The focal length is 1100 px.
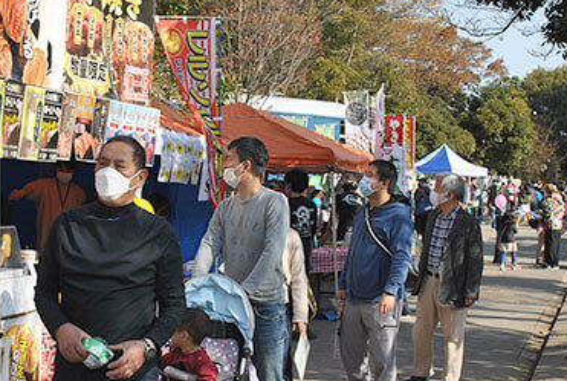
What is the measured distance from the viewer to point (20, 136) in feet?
24.4

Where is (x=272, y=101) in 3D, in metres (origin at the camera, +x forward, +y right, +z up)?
(28.64, -0.28, 2.29)

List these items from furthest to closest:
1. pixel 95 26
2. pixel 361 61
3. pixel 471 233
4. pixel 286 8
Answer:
pixel 361 61, pixel 286 8, pixel 471 233, pixel 95 26

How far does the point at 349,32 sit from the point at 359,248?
3622 cm

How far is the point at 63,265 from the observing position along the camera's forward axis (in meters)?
4.70

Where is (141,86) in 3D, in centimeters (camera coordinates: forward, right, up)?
(961, -125, 91)

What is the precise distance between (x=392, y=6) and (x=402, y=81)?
14.8ft

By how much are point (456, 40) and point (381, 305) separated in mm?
42607

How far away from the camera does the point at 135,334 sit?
15.5ft

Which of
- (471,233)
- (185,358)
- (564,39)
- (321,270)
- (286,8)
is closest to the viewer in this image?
(185,358)

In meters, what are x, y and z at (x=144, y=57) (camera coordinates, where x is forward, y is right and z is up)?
(9.64, -1.22, 1.17)

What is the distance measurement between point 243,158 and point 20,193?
14.8 ft

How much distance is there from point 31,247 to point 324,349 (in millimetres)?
3965

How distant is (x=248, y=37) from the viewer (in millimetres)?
29280

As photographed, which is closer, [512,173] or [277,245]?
[277,245]

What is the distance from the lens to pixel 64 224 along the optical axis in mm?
4738

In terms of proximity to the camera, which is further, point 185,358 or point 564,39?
point 564,39

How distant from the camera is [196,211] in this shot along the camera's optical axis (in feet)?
46.4

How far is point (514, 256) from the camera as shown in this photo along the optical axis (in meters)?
28.4

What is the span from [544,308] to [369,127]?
4352 mm

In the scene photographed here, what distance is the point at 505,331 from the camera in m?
15.9

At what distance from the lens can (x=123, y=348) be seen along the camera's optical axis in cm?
460
